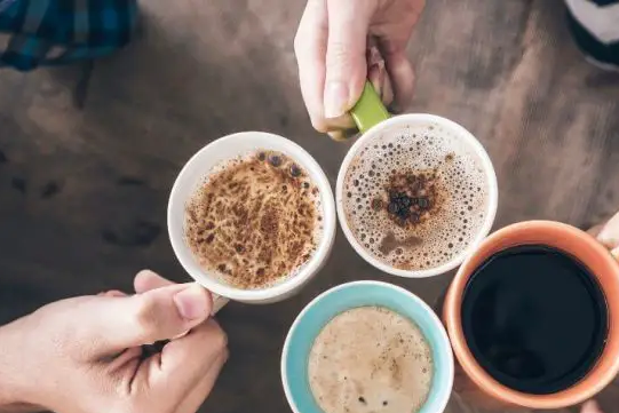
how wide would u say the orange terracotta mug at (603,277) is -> Around 10.0 centimeters across.
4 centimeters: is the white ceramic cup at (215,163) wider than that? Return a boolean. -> True
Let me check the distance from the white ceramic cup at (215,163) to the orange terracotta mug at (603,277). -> About 21.4 centimeters apart.
